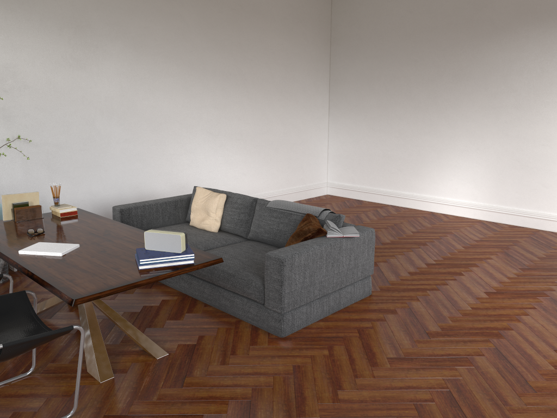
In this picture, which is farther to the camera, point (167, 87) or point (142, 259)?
point (167, 87)

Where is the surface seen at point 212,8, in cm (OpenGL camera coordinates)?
(-95, 302, -693)

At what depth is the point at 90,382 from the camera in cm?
312

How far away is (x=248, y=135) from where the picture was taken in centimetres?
783

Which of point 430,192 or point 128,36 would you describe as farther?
point 430,192

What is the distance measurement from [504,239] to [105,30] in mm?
5731

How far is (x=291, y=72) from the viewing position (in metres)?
8.28

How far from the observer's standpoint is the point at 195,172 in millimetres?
7192

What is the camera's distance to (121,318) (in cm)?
359

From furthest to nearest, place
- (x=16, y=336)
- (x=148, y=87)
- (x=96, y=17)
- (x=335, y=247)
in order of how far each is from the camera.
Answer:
(x=148, y=87) > (x=96, y=17) > (x=335, y=247) > (x=16, y=336)

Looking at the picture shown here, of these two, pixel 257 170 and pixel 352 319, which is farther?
pixel 257 170

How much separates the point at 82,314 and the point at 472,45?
6.49 m

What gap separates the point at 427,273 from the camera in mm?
5115

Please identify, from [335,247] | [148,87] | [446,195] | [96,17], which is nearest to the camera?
[335,247]

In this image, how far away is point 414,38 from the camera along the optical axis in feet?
25.4

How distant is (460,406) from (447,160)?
5489 millimetres

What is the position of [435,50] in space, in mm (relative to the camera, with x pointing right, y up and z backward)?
(2459, 2641, -7532)

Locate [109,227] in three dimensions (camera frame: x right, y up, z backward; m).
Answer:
(-1.40, -0.07, -3.99)

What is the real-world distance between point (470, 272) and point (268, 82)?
179 inches

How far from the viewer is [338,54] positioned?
882cm

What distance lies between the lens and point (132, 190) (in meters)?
6.50

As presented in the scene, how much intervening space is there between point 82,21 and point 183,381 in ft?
14.9

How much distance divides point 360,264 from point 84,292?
2479mm
